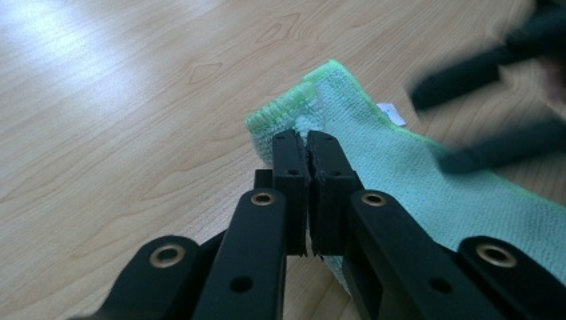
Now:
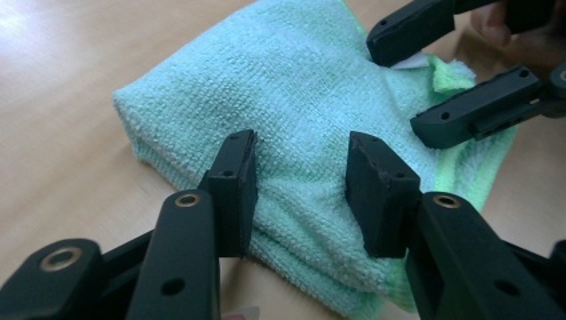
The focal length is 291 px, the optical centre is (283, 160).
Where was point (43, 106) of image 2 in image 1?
hidden
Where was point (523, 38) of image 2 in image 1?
out of view
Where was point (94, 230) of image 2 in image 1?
out of view
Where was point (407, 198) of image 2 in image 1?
on the gripper
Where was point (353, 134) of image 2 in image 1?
moved
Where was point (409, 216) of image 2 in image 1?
on the gripper
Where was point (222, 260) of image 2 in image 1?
on the gripper
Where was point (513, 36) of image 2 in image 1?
out of view
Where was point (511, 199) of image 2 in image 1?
out of view
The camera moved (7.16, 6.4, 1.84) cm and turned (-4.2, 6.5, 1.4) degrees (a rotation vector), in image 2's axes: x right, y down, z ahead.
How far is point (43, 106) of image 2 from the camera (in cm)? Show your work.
Same point in image 1: hidden, so can't triangulate
Depth by eye ≈ 12.2 cm
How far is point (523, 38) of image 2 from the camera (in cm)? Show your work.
Same point in image 1: out of view, so can't triangulate
Depth by eye ≈ 16.1 cm
